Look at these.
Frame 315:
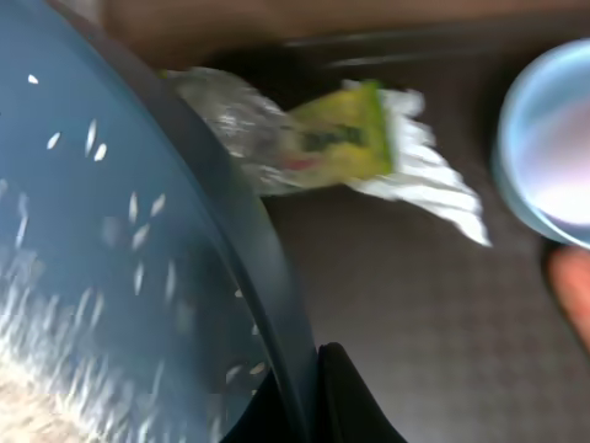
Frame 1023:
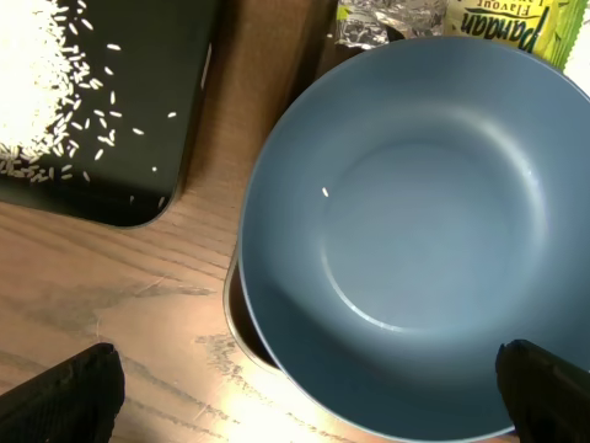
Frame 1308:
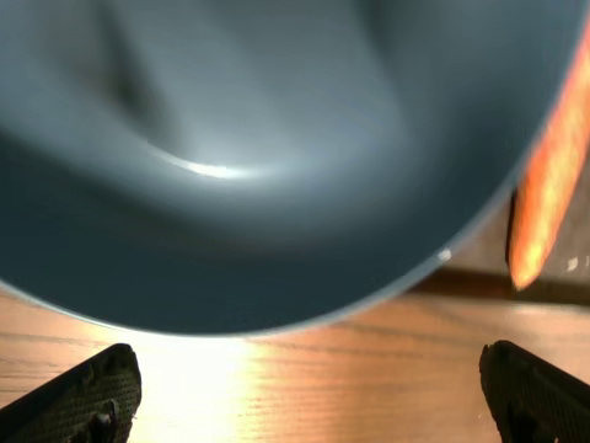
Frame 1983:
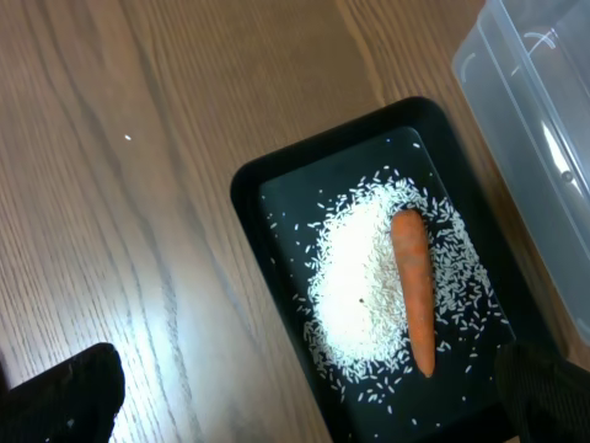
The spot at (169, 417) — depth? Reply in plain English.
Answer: 32.8 centimetres, roughly.
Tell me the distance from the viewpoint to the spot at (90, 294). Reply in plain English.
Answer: That's 34.1 centimetres.
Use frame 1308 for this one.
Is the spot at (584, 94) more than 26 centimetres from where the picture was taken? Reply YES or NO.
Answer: NO.
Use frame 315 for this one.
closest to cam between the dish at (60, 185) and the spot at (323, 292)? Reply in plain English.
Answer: Going with the dish at (60, 185).
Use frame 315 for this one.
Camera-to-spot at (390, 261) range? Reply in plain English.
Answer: Close to 25.3 centimetres.
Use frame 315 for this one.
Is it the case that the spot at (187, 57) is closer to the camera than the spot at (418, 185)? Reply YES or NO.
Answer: NO.
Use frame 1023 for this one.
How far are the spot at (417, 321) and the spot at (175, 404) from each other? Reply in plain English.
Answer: Best guess: 15.8 centimetres.
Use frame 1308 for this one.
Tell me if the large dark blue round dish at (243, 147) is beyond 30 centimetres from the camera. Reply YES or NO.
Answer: NO.
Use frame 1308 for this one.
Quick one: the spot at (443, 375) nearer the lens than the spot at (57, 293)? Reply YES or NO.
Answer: NO.
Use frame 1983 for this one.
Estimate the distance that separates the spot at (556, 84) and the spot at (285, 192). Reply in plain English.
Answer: Looks like 27.8 centimetres.
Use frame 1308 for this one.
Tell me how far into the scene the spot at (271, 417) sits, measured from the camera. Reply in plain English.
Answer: I'd say 22.2 centimetres.
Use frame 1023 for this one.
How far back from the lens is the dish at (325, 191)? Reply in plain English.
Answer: I'd estimate 23.6 centimetres.
